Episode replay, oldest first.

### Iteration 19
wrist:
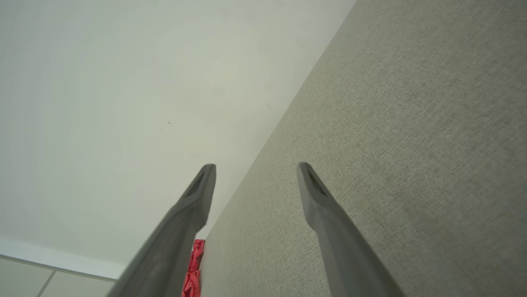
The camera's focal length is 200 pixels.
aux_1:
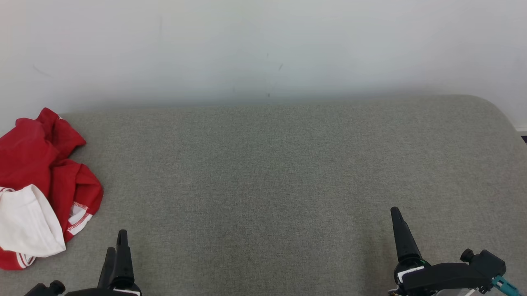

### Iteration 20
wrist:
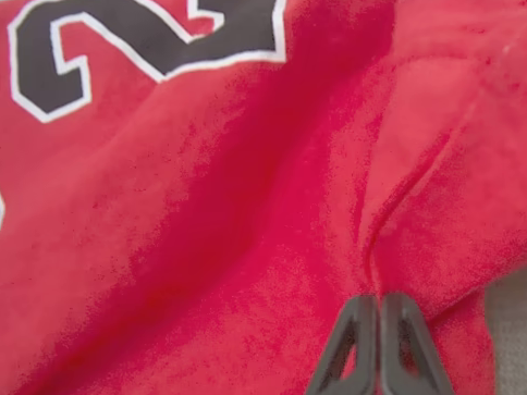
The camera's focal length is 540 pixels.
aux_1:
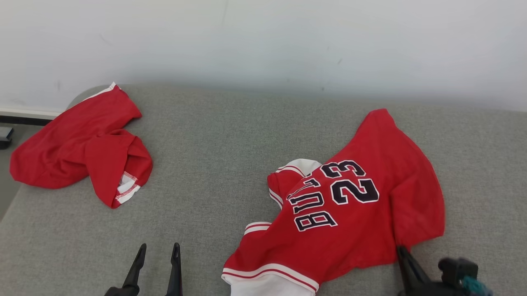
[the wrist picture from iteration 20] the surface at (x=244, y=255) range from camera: 0.15 meters
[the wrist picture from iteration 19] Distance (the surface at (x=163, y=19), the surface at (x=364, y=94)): 0.51 meters
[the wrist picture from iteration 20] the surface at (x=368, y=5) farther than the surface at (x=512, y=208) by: 0.05 meters
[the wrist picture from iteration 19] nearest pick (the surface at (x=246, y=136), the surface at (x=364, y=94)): the surface at (x=364, y=94)
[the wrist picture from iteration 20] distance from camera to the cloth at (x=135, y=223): 0.14 meters
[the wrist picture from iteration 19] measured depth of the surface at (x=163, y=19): 0.47 meters
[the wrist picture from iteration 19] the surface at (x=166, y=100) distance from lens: 0.58 meters
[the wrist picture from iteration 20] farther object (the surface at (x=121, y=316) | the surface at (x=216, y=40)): the surface at (x=216, y=40)
